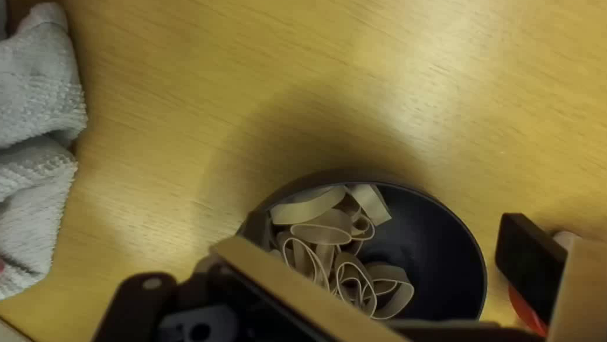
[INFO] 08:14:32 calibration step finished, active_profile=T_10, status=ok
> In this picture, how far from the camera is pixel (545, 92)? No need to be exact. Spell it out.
twenty-eight centimetres
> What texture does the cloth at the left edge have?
The cloth has a nubby, bumpy texture.
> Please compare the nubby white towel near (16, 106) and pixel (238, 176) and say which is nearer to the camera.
the nubby white towel near (16, 106)
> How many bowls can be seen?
Just one
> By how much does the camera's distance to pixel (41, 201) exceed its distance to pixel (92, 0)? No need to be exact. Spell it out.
four centimetres
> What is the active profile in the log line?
The active profile is T_10.
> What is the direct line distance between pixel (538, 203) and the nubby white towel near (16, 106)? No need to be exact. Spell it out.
thirty-five centimetres
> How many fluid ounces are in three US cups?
There are 24 US fluid ounces in three US cups.
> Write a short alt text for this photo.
A gripper hovers over a dark bowl of tan rubber bands on a wooden surface, with a pale cloth off to the side.
